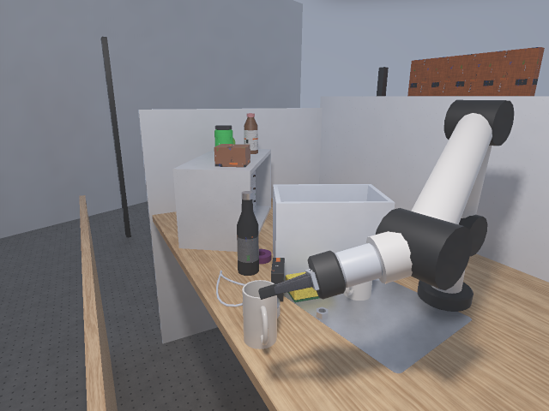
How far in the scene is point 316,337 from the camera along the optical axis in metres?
0.729

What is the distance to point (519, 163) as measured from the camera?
98.0 centimetres

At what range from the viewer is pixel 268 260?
1059 mm

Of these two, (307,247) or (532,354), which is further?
(307,247)

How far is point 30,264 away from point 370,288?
2.481m

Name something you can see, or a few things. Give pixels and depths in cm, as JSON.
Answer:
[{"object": "box", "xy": [232, 155], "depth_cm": 110.1}, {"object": "jar", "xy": [223, 134], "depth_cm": 131.4}, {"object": "bottle", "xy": [248, 237], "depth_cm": 94.6}]

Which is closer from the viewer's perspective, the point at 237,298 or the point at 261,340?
the point at 261,340

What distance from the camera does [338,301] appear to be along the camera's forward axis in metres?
0.857

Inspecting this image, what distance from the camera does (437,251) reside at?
0.457m

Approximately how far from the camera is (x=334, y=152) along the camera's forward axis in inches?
66.72

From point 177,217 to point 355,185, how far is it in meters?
0.562

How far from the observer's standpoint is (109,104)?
8.611 feet

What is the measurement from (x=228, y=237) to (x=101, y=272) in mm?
1592

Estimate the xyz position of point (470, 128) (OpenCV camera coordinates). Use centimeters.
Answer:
(37.8, -14.8, 68.4)

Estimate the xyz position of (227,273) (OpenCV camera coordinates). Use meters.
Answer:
(-0.131, 0.191, 0.992)

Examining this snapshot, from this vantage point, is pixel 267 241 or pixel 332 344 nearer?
pixel 332 344

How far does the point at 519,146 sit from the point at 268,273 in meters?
0.776

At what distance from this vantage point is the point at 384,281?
50.6 cm
